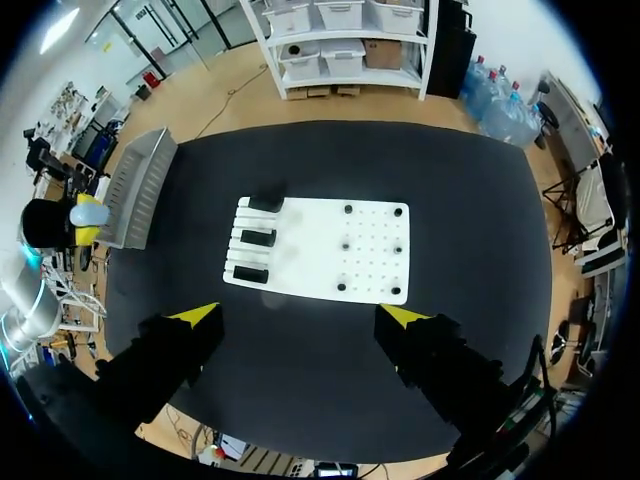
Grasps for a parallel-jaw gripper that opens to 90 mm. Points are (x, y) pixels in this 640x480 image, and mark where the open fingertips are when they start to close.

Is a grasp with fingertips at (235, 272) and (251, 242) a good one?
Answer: No

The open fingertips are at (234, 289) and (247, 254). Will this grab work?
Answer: Yes

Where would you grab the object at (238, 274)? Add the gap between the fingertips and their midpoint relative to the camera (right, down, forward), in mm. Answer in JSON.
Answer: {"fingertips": [[255, 288], [259, 263]], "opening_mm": 42, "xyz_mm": [-79, 68, 325]}

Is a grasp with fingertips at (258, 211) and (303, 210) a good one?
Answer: No

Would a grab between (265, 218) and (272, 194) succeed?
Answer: Yes

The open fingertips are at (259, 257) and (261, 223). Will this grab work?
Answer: Yes

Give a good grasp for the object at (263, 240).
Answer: [[260, 252], [265, 227]]

